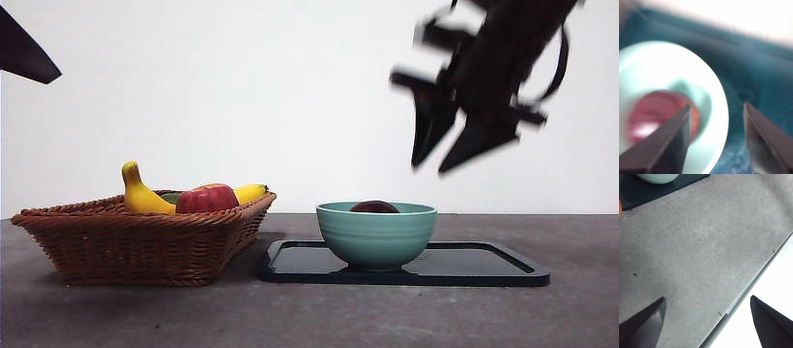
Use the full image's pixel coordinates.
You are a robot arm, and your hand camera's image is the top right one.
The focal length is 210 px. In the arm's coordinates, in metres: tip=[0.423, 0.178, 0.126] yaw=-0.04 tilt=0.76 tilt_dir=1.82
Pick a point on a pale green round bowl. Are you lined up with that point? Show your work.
Pale green round bowl: pixel (622, 88)
Where the gripper would land if it went straight down: (741, 121)
Error right in the picture ≈ -0.109 m
Error up in the picture ≈ 0.029 m
Picture right, in the arm's axes = (cos(yaw), sin(yaw)) = (cos(-0.04), sin(-0.04)) = (0.999, -0.040)
Picture up, in the arm's axes = (-sin(yaw), cos(yaw)) = (0.040, 0.999)
Move = error right × picture right + error up × picture up = -0.109 × (0.999, -0.040) + 0.029 × (0.040, 0.999) = (-0.108, 0.033) m
Goal = tip + move = (0.423, 0.178) + (-0.108, 0.033) = (0.315, 0.211) m
Distance to move = √((-0.108)² + 0.033²) = 0.113 m
Lined up (within 0.02 m)? 0.113 ≥ 0.02, so no
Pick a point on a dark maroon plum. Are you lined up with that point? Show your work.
Dark maroon plum: pixel (652, 116)
Where the gripper would land if it went straight down: (741, 121)
Error right in the picture ≈ -0.075 m
Error up in the picture ≈ 0.002 m
Picture right, in the arm's axes = (cos(yaw), sin(yaw)) = (cos(-0.04), sin(-0.04)) = (0.999, -0.040)
Picture up, in the arm's axes = (-sin(yaw), cos(yaw)) = (0.040, 0.999)
Move = error right × picture right + error up × picture up = -0.075 × (0.999, -0.040) + 0.002 × (0.040, 0.999) = (-0.075, 0.005) m
Goal = tip + move = (0.423, 0.178) + (-0.075, 0.005) = (0.348, 0.183) m
Distance to move = √((-0.075)² + 0.005²) = 0.075 m
Lined up (within 0.02 m)? 0.075 ≥ 0.02, so no
